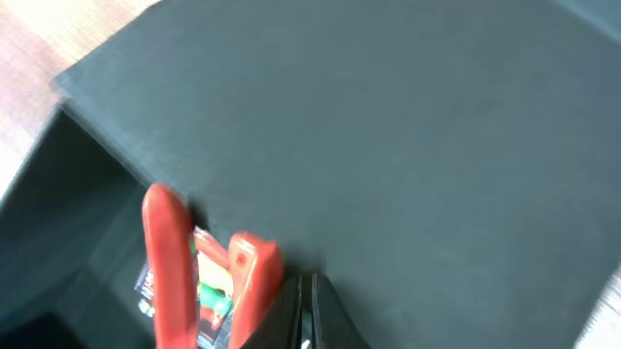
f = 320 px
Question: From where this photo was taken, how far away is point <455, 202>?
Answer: 111 mm.

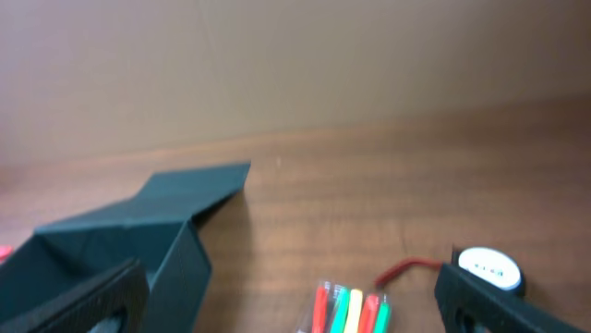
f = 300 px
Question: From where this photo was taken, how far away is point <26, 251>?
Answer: 331 mm.

